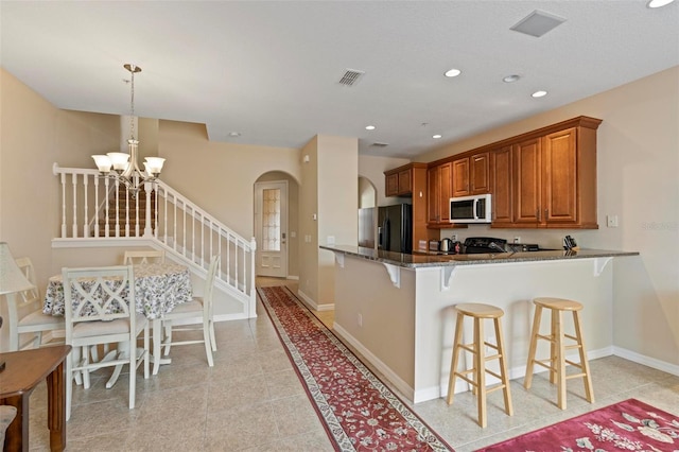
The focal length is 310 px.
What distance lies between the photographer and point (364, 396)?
2.40 m

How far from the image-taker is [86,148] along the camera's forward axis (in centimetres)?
489

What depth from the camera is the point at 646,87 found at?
2973mm

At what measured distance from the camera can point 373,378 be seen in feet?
8.79

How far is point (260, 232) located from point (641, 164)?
7041mm

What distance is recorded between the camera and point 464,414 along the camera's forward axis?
2176 millimetres

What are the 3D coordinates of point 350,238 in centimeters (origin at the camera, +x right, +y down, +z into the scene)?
(18, 20, 511)

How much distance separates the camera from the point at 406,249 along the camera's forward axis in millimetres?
5598

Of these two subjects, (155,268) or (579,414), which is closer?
(579,414)

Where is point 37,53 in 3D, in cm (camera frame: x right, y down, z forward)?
(-249, -142, 257)

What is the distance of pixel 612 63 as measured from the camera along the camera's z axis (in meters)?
2.71

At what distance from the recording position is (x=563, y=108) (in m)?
3.70

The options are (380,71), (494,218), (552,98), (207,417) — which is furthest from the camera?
(494,218)

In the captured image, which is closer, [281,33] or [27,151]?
[281,33]

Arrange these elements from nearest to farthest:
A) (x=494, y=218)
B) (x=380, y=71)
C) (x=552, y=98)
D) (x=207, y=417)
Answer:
(x=207, y=417)
(x=380, y=71)
(x=552, y=98)
(x=494, y=218)

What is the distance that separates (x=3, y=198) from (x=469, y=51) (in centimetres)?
441

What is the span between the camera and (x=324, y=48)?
8.15ft

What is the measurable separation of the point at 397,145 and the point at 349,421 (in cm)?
450

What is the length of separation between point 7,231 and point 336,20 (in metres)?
3.61

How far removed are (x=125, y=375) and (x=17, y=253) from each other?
177 centimetres

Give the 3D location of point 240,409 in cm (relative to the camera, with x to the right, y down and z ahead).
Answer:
(-72, 132, 225)

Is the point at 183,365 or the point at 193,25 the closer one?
the point at 193,25

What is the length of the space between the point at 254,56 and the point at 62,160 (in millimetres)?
3369
